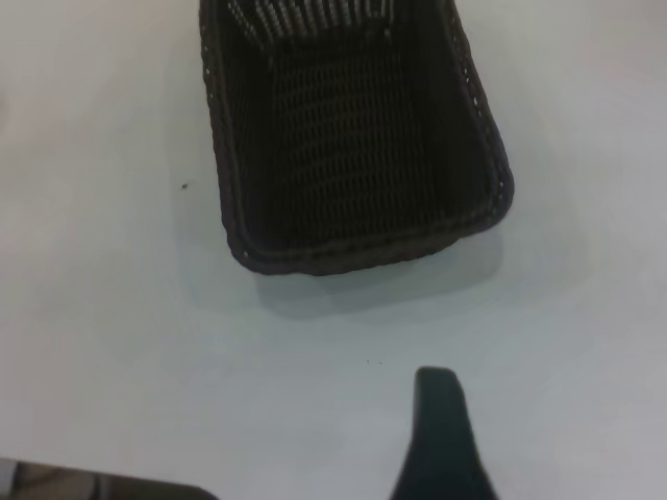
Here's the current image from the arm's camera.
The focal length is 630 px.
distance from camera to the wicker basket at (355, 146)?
0.556 metres.
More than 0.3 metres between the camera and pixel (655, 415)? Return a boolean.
True
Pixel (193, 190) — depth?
0.557 metres.
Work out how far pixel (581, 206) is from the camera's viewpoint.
0.520 metres.
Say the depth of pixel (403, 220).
0.522 metres.
